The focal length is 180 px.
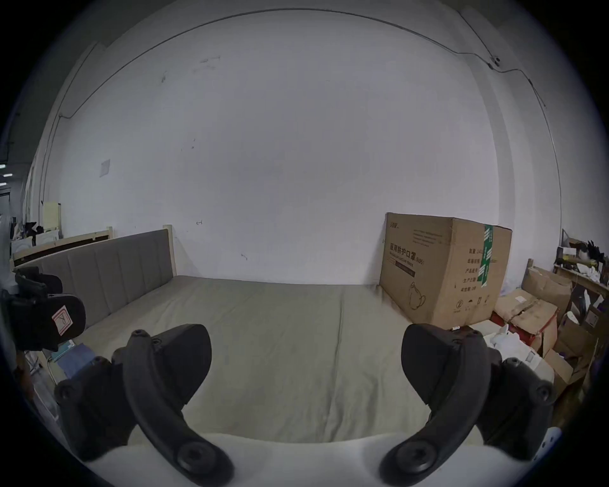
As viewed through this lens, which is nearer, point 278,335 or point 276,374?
point 276,374

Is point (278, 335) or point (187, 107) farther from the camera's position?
point (187, 107)

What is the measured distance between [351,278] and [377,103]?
123.0 centimetres

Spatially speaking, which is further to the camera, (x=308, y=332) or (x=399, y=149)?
(x=399, y=149)

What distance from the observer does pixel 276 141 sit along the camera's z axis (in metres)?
1.00

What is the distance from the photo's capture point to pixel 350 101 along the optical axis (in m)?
0.93

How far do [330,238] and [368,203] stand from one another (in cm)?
32.8

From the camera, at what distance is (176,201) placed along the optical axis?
1066 mm

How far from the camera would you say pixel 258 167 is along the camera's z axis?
1034mm

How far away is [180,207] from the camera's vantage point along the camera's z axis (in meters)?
1.07

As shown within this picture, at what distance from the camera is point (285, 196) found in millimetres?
1068

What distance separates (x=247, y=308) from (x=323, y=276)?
541 millimetres

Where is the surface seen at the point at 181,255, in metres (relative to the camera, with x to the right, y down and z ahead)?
(-0.906, 0.083, 1.136)

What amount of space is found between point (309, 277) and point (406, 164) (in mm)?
999

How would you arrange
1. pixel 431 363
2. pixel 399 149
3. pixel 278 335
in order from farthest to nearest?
pixel 399 149 → pixel 278 335 → pixel 431 363

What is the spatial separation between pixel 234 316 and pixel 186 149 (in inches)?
45.98

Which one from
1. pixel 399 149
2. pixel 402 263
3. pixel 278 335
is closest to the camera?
pixel 278 335

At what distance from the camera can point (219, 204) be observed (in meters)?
1.07

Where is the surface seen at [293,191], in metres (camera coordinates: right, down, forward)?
(-0.064, -0.319, 1.062)

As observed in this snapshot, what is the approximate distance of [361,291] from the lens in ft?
3.44

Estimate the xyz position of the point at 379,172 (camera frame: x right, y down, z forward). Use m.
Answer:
(0.479, -0.457, 1.026)

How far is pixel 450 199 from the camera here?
1011 millimetres

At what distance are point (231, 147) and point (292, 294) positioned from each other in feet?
3.29
